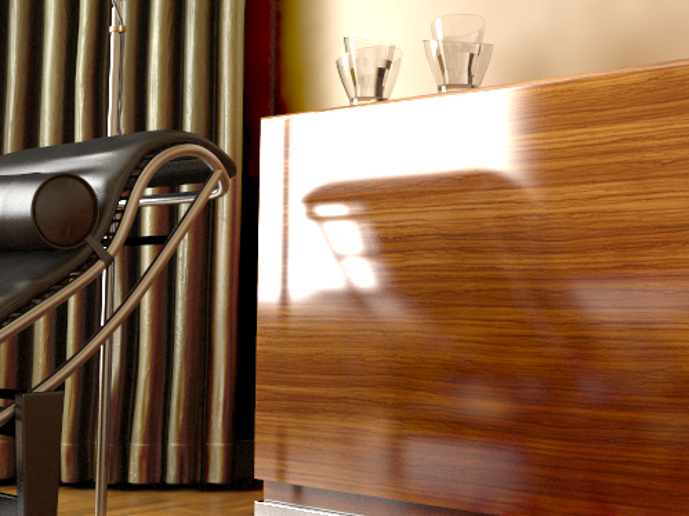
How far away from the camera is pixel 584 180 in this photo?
85.8 inches

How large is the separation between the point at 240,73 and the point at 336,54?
0.26m

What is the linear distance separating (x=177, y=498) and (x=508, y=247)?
1.21 m

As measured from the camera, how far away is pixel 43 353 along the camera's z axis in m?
3.27

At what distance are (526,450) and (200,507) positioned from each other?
984mm

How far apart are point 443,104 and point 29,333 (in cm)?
148

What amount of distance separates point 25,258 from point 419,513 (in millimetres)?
919

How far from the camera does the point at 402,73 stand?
311cm

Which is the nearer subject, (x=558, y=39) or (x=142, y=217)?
(x=558, y=39)

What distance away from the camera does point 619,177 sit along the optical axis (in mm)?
2129

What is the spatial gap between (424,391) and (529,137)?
21.7 inches

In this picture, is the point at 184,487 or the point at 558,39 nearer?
the point at 558,39

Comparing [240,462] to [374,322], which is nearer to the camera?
[374,322]

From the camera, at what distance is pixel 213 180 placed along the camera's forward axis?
7.52 ft

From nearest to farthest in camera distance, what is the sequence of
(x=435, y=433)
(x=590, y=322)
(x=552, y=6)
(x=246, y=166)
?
(x=590, y=322)
(x=435, y=433)
(x=552, y=6)
(x=246, y=166)

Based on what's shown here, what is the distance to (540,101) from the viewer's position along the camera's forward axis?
7.39 ft

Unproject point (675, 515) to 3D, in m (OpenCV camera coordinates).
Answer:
(0.55, 0.43, 2.04)

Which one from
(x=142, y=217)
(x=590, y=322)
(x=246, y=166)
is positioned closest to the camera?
(x=590, y=322)

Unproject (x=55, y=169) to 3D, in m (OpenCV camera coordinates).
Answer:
(-0.54, -0.17, 2.32)

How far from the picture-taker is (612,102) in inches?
84.2

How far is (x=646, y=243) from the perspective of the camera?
209 cm

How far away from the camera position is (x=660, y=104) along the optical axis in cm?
207

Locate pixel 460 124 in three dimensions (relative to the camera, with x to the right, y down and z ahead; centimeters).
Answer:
(23, -26, 239)
